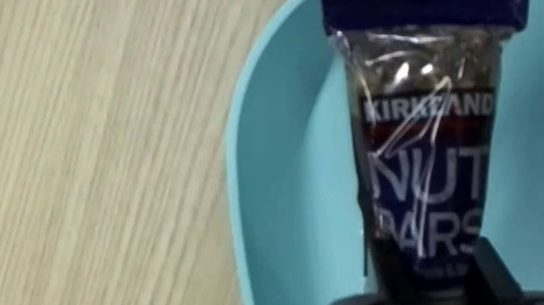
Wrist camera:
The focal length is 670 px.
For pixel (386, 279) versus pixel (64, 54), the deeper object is pixel (64, 54).
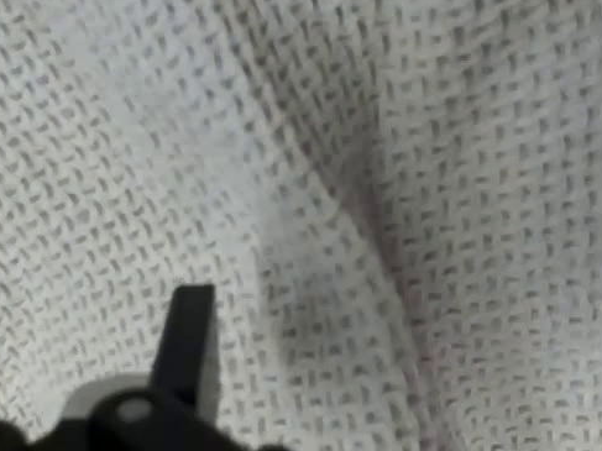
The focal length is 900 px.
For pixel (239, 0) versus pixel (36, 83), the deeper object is pixel (36, 83).
